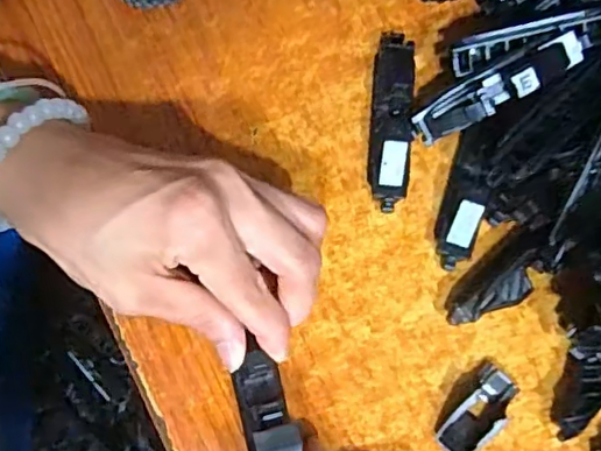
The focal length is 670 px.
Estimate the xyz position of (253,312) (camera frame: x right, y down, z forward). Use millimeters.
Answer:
(-18, 33, 249)

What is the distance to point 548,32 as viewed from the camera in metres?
0.29

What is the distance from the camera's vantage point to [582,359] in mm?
284

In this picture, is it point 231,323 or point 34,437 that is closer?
point 231,323

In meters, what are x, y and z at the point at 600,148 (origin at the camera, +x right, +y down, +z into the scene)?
(0.122, -0.031, 0.271)

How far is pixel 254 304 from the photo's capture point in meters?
0.25

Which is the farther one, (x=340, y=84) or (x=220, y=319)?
(x=340, y=84)

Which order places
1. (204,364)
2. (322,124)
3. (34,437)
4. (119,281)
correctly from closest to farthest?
1. (119,281)
2. (204,364)
3. (322,124)
4. (34,437)

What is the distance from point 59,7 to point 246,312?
0.558 ft

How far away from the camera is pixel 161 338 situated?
0.922 feet

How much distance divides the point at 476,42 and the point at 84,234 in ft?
0.61

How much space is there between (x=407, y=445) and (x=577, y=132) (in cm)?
15.0

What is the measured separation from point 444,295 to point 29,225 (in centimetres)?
17.5

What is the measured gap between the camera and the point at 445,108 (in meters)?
0.29

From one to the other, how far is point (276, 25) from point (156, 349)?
0.16 metres

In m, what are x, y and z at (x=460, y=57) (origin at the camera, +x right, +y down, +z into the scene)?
(0.071, -0.075, 0.298)

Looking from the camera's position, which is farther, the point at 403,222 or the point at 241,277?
the point at 403,222

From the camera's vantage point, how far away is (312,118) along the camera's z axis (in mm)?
311

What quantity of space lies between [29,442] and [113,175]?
45.9 cm

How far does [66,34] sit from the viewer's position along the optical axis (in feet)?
1.01

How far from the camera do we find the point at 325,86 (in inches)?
12.38

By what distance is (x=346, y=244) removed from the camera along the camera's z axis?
29.9 cm

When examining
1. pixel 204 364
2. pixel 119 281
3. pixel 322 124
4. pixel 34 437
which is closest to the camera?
pixel 119 281
